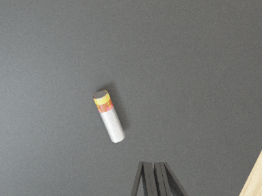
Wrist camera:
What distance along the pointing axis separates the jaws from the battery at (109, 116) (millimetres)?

Something like 190 millimetres.

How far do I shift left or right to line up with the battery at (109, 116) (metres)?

Roughly 0.018 metres to the left for the battery at (109, 116).

